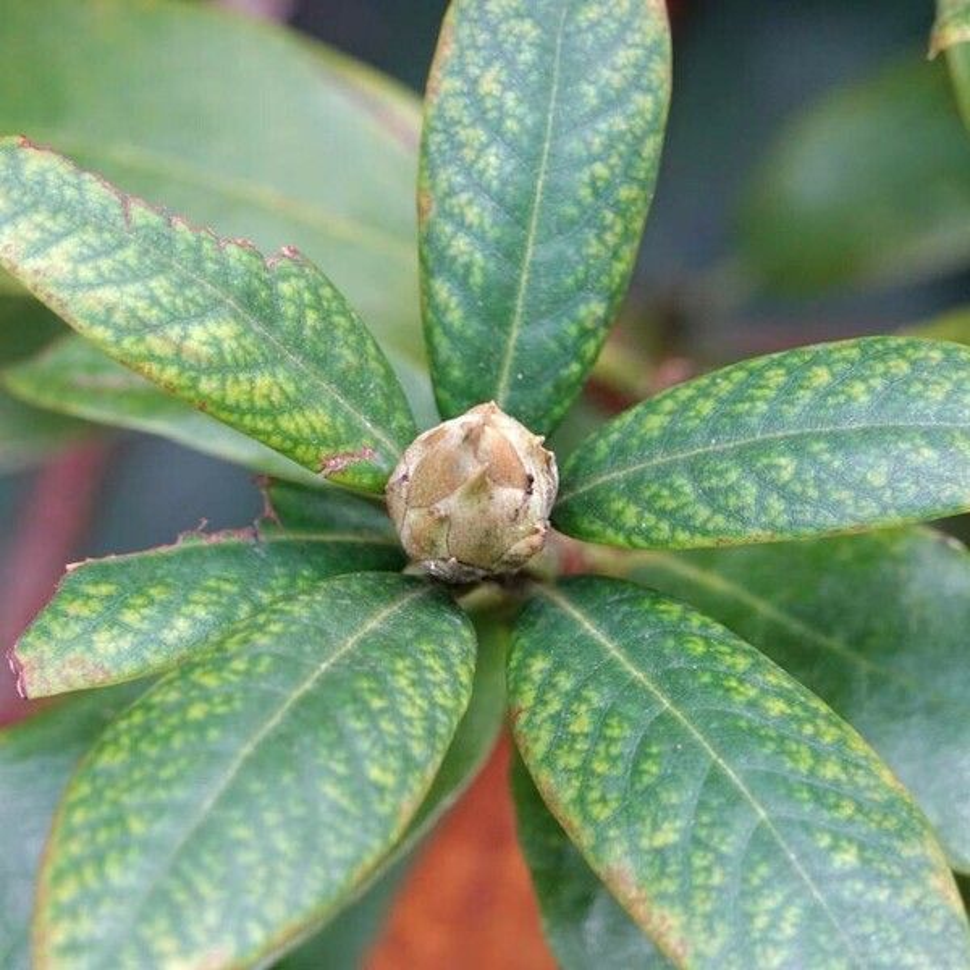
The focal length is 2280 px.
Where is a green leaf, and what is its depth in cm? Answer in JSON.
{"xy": [178, 602], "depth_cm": 27.3}
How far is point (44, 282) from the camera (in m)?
0.258
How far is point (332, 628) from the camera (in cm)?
26.4
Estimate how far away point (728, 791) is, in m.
0.256
